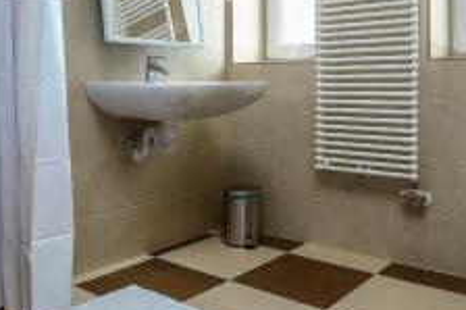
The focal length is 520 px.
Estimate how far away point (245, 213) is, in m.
2.354
